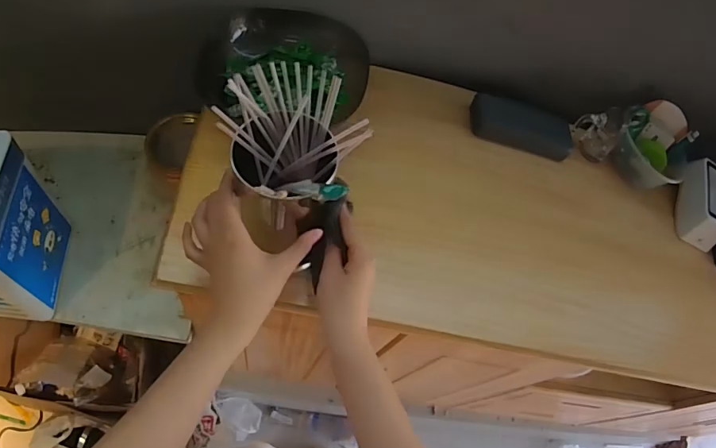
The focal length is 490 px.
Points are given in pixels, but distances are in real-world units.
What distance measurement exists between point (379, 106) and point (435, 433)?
1291mm

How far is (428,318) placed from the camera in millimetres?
581

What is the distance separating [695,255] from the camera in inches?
29.36

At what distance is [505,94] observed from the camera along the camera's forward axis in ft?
2.230

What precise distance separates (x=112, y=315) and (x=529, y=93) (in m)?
0.763

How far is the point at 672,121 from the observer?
693 mm

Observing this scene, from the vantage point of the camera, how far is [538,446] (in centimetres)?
156.7

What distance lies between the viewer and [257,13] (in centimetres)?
61.3

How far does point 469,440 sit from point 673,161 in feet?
4.013

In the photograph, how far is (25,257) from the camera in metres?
0.611

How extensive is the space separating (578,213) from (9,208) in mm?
821

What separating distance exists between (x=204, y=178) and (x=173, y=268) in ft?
0.404

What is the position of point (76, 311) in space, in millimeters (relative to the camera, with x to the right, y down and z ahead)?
(-486, 141, 736)

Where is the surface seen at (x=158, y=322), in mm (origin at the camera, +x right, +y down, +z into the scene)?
(-340, 164, 771)

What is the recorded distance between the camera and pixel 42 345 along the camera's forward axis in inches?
46.94

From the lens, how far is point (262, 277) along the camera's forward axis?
0.437m

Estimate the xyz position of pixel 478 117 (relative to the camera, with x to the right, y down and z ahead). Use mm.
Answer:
(181, -160, 700)
